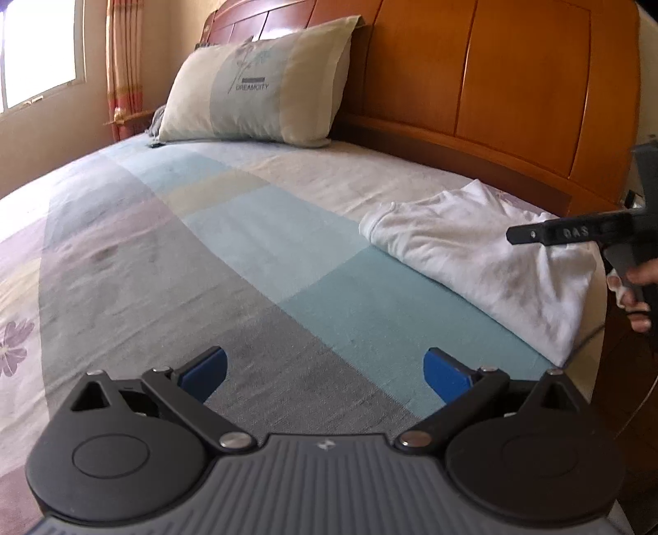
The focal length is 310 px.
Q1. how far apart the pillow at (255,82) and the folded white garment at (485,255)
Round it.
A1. 65 centimetres.

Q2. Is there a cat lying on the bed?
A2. No, there is no cat on the bed.

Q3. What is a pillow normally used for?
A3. It is used to support the head while resting or sleeping.

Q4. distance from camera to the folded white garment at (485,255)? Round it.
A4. 29 centimetres.

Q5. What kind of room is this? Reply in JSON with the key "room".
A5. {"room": "bedroom"}

